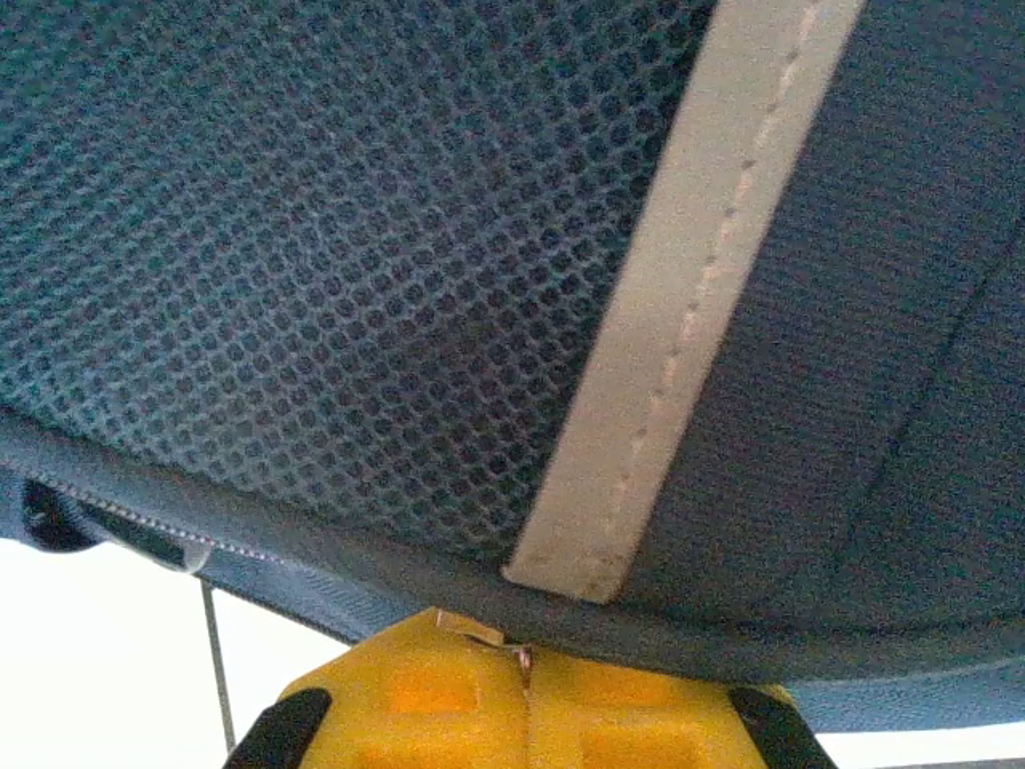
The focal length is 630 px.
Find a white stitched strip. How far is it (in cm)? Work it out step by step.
Position in the image: (705, 273)
Edge pixels: (625, 265), (732, 309)
Apparent size = sqrt((732 - 625)**2 + (309 - 265)**2) = 116 px
Actual size ~ 1.1 cm
Depth = focal length * actual size / apparent size = 630 * 1.1 / 116 = 6.0 cm
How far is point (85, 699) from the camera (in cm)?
16.5
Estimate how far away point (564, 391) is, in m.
0.070
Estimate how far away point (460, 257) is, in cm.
6.8
